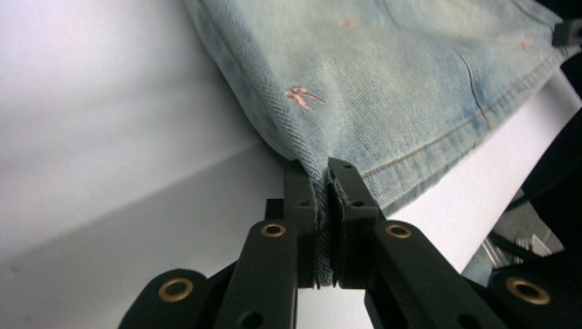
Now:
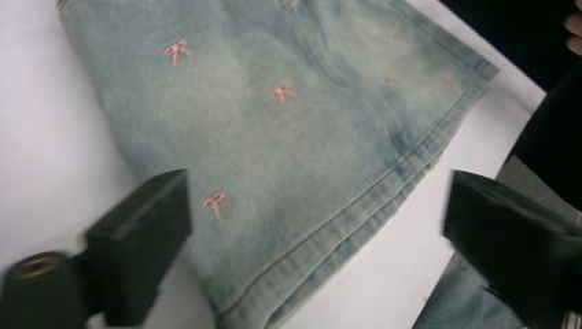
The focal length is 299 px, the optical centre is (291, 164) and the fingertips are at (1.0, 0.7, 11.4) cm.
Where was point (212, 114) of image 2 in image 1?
[278, 20]
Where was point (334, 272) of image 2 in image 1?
[405, 208]
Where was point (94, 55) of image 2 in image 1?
out of view
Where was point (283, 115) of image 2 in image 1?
[358, 34]
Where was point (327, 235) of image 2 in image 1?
[410, 168]
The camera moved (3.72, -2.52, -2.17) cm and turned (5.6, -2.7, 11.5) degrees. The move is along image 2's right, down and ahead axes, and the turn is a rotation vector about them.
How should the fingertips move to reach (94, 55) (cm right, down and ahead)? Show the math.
In image 1: out of view, so can't triangulate
Estimated depth ≈ 19.0 cm
Right of the camera ≈ -12.7 cm
Down from the camera ≈ -7.0 cm
From the fingertips = (right, down, depth) - fingertips = (-12.7, -7.0, 19.0) - (1.0, 0.7, 11.4) = (-13.7, -7.7, 7.6) cm
Between the fingers? no
